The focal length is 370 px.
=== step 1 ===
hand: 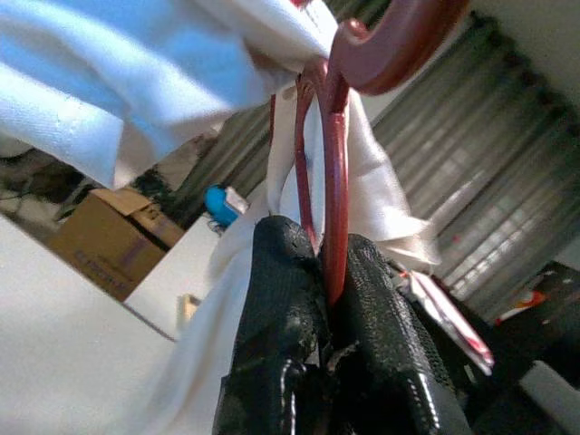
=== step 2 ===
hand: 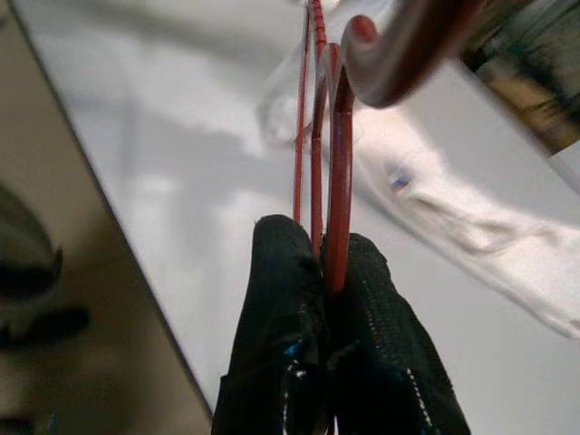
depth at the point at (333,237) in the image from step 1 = 6.9 cm
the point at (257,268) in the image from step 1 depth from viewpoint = 7.0 cm
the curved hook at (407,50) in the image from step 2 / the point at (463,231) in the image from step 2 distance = 37.8 cm
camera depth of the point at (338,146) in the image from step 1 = 7.0 cm
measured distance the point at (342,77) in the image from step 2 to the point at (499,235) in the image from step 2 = 39.6 cm
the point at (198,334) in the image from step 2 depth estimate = 23.3 cm
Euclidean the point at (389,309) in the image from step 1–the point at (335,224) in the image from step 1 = 1.8 cm
